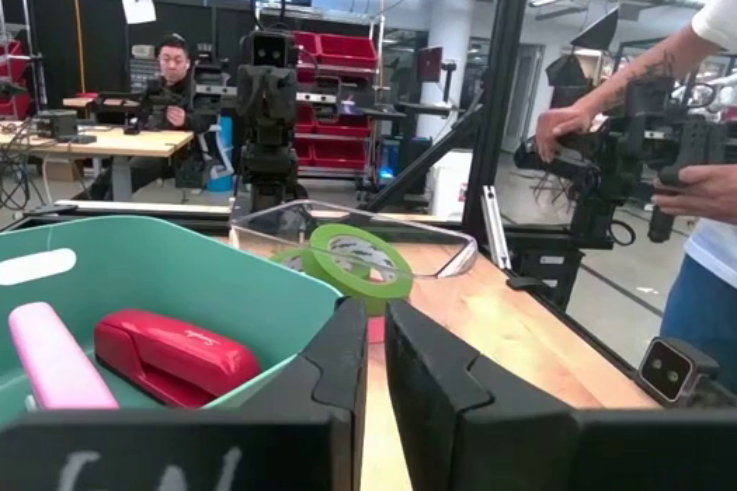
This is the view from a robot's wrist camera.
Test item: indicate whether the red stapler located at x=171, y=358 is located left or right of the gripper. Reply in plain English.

Looks like left.

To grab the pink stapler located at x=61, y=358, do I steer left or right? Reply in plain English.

Easy: left.

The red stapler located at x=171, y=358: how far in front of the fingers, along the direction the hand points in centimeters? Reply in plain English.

Estimated 18.9 centimetres.

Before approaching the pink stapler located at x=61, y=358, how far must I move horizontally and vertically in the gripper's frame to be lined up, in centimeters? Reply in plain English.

Move 18.1 centimetres left and 10.8 centimetres down.

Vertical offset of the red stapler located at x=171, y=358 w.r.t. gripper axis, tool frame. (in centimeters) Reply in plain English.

Go 13.9 centimetres down.

